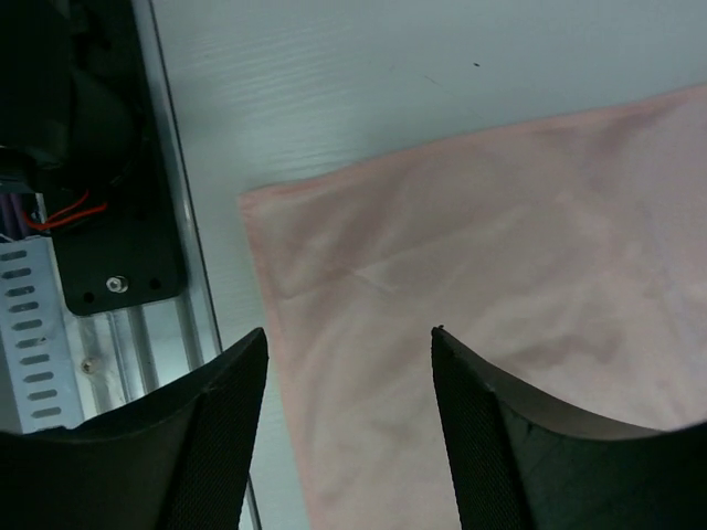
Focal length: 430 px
Q: what is distance of the point at x=352, y=113 to the camera
(A) 7 centimetres
(B) 14 centimetres
(C) 47 centimetres
(D) 25 centimetres
A: (D) 25 centimetres
Q: How far back from the lens is the point at x=151, y=287?
(A) 25 centimetres
(B) 12 centimetres
(C) 6 centimetres
A: (A) 25 centimetres
Q: From the camera's point of view, which is nearer: the point at x=183, y=228 or the point at x=99, y=129?
(A) the point at x=183, y=228
(B) the point at x=99, y=129
A: (B) the point at x=99, y=129
Q: Checking: how far is the point at x=99, y=129 from the point at x=183, y=228?
(A) 36 centimetres
(B) 12 centimetres
(C) 21 centimetres
(D) 7 centimetres
A: (D) 7 centimetres
Q: Is it more than 60 centimetres from the camera to the point at x=644, y=56?
(A) Yes
(B) No
A: (B) No
Q: In this picture, how far from the camera is the point at x=621, y=275?
(A) 42 centimetres
(B) 26 centimetres
A: (B) 26 centimetres
Q: Camera distance of the point at x=629, y=102?
(A) 91 centimetres
(B) 173 centimetres
(C) 48 centimetres
(D) 25 centimetres
A: (D) 25 centimetres
